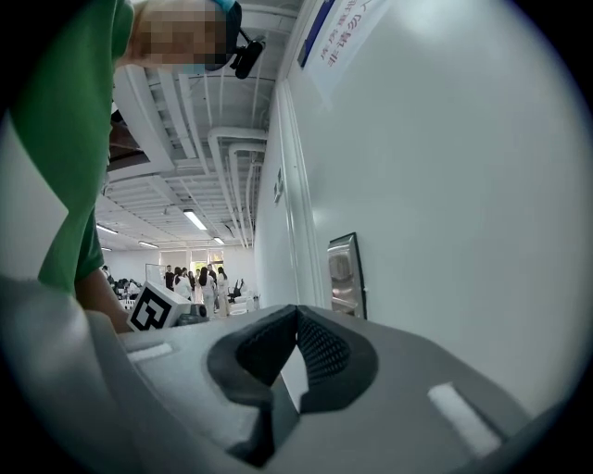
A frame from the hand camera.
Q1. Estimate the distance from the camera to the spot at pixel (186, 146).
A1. 1.0 metres

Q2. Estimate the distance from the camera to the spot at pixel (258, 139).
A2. 1.2 metres

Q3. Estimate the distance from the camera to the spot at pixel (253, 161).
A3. 1.4 metres

